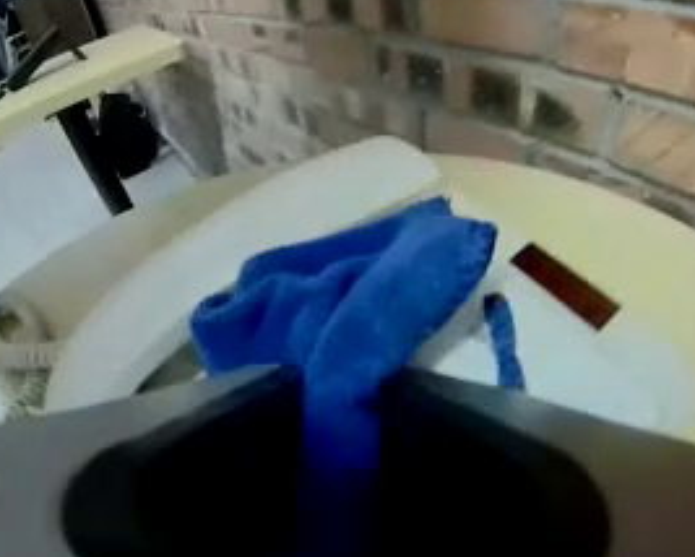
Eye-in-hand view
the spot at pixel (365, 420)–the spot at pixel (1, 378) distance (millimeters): 222
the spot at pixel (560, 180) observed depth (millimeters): 262
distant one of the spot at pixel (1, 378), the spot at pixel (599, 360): spot at pixel (1, 378)
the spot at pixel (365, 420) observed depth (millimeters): 111
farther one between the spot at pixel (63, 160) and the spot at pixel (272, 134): spot at pixel (63, 160)
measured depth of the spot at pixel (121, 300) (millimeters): 146
